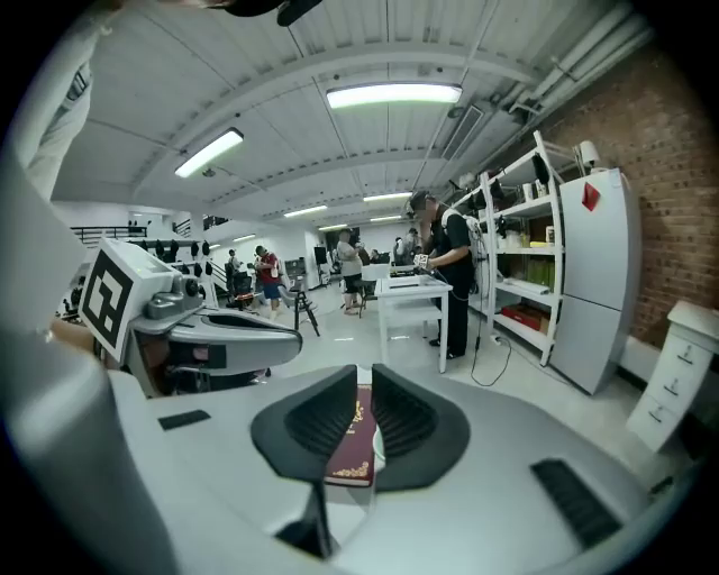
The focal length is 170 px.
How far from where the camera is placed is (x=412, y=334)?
215.7cm

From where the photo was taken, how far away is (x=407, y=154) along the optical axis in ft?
8.31

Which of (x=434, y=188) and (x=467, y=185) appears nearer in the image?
(x=467, y=185)

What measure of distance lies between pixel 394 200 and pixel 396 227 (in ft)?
2.49

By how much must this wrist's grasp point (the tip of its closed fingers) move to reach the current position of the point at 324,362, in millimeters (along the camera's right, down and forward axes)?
(-463, 829, 1686)

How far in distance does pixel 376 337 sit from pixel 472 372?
1263 millimetres

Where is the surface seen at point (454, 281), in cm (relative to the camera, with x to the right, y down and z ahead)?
(75.0, -2.5, 134.0)

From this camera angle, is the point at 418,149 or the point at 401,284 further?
the point at 418,149

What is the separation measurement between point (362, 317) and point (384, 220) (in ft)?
9.55

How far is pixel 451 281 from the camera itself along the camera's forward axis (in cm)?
135.9

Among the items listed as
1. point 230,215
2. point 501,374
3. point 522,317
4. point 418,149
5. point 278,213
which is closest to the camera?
point 501,374

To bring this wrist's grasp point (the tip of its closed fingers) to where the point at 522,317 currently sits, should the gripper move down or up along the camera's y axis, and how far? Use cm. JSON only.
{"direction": "down", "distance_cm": 32.4}

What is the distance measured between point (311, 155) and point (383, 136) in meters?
1.24

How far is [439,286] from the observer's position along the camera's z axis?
126.6 cm

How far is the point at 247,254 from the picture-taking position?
188.54 inches

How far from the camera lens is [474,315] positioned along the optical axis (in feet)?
7.76

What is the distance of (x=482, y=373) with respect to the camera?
1215 millimetres

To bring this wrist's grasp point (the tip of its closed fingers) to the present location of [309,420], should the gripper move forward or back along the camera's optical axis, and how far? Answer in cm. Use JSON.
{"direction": "back", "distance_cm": 5.0}

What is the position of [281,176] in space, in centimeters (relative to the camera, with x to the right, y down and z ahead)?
(-165.4, -211.4, 280.8)

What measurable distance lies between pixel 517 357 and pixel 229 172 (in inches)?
186.33

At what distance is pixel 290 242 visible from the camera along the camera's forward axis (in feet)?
15.46

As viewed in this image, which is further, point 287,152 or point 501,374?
point 287,152

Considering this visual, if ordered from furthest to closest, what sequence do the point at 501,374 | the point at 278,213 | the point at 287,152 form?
the point at 278,213 > the point at 287,152 > the point at 501,374

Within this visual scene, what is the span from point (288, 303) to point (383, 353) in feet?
5.22

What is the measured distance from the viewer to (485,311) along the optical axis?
6.799 feet

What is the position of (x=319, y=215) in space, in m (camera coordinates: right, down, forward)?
(-1.324, -1.997, 4.596)

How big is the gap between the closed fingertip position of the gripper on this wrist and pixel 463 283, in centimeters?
147.7
